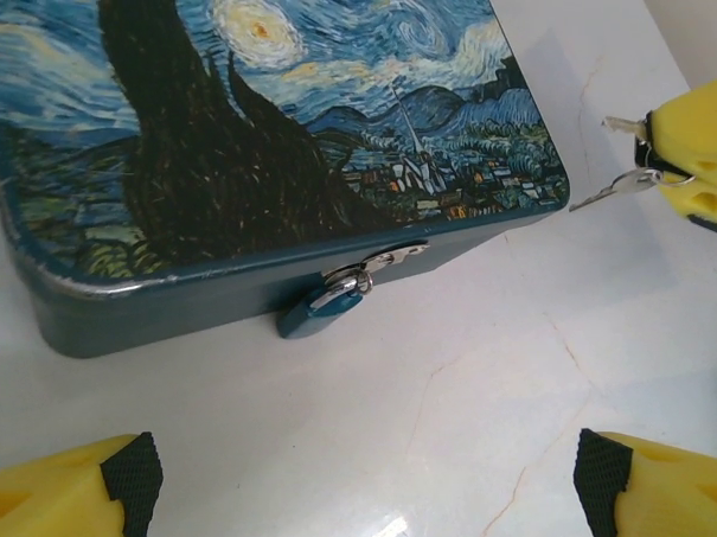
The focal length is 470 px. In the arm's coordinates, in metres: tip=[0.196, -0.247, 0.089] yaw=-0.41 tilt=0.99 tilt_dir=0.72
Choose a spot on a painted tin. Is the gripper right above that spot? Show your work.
Painted tin: at (250, 132)
Where the gripper would land: (239, 469)
Gap right in the image ≈ -0.031 m (as if seen from straight overhead; perspective puts the point's pixel right of the landing spot)
Gap up in the image ≈ 0.068 m
Image right, in the arm's axes = (cos(yaw), sin(yaw)) = (cos(-0.41), sin(-0.41)) = (0.917, -0.399)
Image up, in the arm's axes = (-sin(yaw), cos(yaw)) = (0.399, 0.917)
Move = gap right · image right + gap up · image up = -0.031 · (0.917, -0.399) + 0.068 · (0.399, 0.917) = (-0.001, 0.075) m
New position = tip + move = (0.196, -0.247) + (-0.001, 0.075) = (0.195, -0.172) m
Length of the move = √((-0.001)² + 0.075²) = 0.075 m
Lined up (within 0.02 m)? 0.075 ≥ 0.02, so no
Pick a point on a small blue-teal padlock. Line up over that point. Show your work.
Small blue-teal padlock: at (321, 302)
Where the gripper would land: (239, 469)
Gap right in the image ≈ 0.009 m
Gap up in the image ≈ 0.049 m
Image right, in the arm's axes = (cos(yaw), sin(yaw)) = (cos(-0.41), sin(-0.41)) = (0.917, -0.399)
Image up, in the arm's axes = (-sin(yaw), cos(yaw)) = (0.399, 0.917)
Move = gap right · image right + gap up · image up = 0.009 · (0.917, -0.399) + 0.049 · (0.399, 0.917) = (0.028, 0.041) m
New position = tip + move = (0.196, -0.247) + (0.028, 0.041) = (0.224, -0.206) m
Length of the move = √(0.028² + 0.041²) = 0.050 m
Lined up to begin with (within 0.02 m)? 0.050 ≥ 0.02, so no
